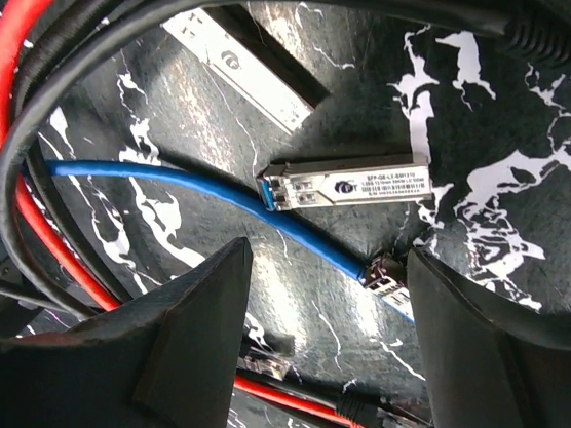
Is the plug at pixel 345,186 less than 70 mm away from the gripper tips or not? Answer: Yep.
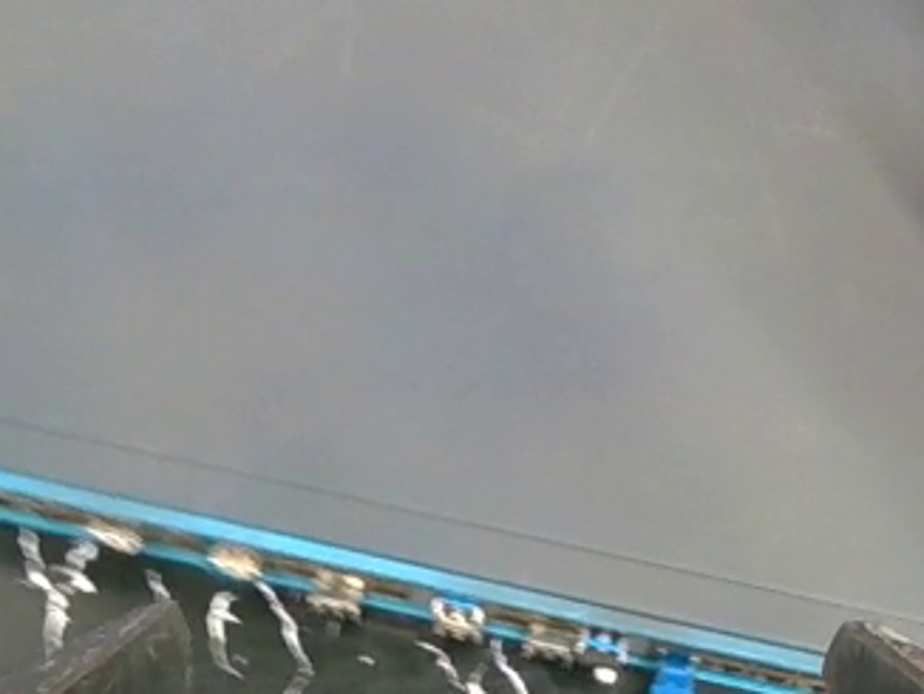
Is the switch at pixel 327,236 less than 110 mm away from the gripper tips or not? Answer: Nope.
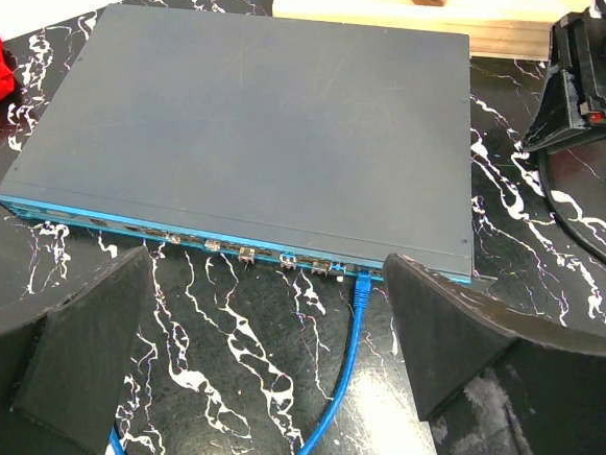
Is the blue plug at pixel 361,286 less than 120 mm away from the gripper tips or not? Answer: Nope.
